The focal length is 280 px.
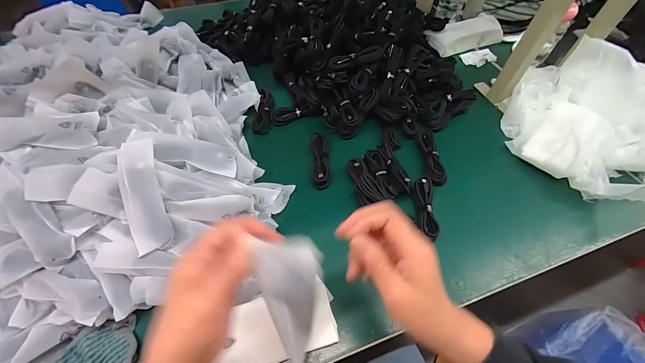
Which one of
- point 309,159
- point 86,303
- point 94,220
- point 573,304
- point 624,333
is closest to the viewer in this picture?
point 86,303

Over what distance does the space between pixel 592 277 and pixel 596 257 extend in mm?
82

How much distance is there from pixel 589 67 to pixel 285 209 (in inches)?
24.31

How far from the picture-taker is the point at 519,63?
0.529 m

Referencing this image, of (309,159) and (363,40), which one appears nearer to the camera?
(309,159)

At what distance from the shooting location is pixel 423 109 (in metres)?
0.559

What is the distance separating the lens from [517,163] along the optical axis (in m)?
0.521

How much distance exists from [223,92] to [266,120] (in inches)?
4.51

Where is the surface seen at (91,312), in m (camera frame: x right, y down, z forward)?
(-0.265, 0.150, 0.326)

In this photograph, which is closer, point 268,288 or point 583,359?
point 268,288

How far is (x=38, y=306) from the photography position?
1.162 feet

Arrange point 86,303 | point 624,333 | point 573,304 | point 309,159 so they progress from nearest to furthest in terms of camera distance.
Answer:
1. point 86,303
2. point 309,159
3. point 624,333
4. point 573,304

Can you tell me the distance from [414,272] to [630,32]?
1.021 m

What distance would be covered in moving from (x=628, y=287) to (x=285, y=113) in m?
1.467

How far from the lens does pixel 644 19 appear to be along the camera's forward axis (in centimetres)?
71.6

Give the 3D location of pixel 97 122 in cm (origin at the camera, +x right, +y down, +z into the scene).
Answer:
(-33.8, -8.9, 42.6)

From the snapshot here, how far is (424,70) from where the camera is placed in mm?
620

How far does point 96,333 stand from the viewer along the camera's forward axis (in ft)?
1.118

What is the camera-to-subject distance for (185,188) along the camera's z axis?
1.216 feet

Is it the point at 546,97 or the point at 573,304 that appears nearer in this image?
the point at 546,97

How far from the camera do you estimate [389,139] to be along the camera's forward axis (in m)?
0.535

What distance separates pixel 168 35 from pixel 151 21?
9.57 inches

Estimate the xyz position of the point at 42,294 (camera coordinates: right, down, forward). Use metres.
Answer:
(-0.344, 0.139, 0.347)
